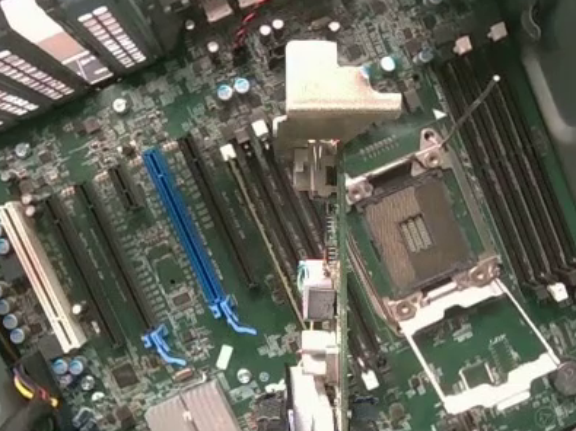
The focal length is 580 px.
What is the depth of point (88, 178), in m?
0.314
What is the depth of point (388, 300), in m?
0.323
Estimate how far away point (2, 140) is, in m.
0.311
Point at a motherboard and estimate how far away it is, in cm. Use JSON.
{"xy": [183, 227], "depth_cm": 31.3}
